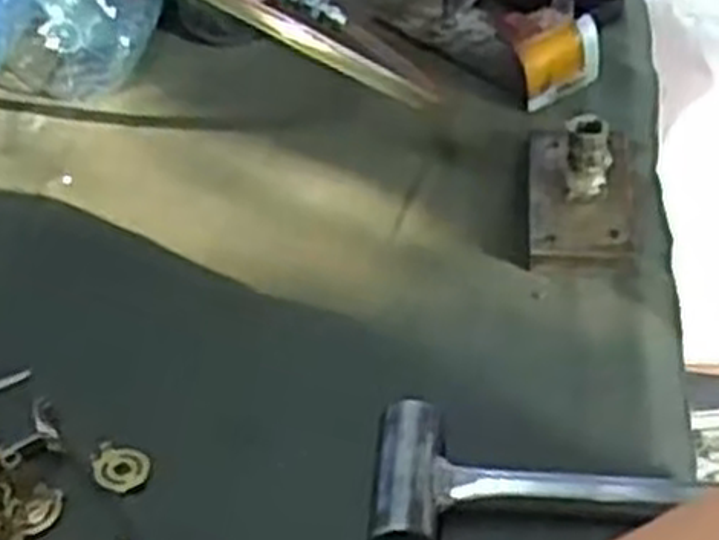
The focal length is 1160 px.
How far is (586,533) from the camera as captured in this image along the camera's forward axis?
52.1 cm

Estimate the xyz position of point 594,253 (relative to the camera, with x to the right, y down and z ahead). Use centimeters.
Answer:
(13.1, -0.9, 65.0)

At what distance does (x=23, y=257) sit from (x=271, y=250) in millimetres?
152

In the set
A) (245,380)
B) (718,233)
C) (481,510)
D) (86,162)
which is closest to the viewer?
(481,510)

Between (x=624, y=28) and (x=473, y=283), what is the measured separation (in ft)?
0.958

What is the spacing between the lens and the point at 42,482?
1.820 ft

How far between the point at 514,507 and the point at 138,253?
11.57 inches

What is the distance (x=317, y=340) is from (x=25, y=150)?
11.10 inches

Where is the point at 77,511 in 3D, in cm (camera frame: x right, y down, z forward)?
(-13.5, 11.5, 55.0)

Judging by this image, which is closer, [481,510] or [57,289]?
[481,510]

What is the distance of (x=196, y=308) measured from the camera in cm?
66.0

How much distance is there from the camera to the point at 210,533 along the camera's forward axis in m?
0.533

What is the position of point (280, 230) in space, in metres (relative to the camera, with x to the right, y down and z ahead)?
(-0.048, -0.024, 0.708)

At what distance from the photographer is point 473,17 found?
0.872 metres

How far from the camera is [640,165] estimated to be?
2.392 feet

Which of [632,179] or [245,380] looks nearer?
[245,380]

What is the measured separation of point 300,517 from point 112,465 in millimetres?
99

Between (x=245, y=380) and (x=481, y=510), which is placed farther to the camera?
(x=245, y=380)

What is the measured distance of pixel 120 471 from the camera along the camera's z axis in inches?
22.24

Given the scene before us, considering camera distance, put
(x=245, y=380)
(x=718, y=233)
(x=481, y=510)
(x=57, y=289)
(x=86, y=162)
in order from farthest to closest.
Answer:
(x=718, y=233)
(x=86, y=162)
(x=57, y=289)
(x=245, y=380)
(x=481, y=510)

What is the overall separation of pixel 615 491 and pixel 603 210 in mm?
206

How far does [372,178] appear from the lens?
2.447 feet

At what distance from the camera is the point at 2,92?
2.765ft
